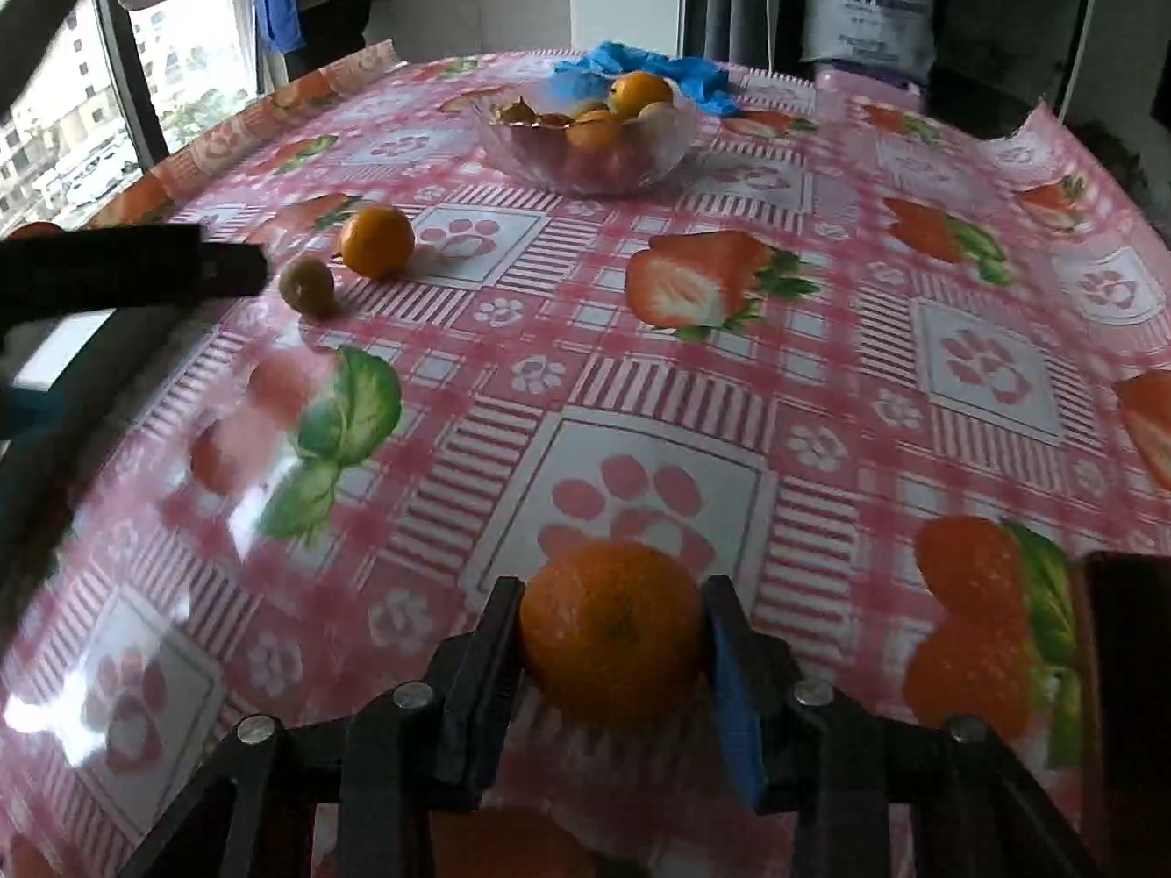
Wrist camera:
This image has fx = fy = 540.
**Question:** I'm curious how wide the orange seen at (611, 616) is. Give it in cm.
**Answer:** 3.5 cm

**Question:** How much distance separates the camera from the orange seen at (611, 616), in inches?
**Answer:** 3.7 in

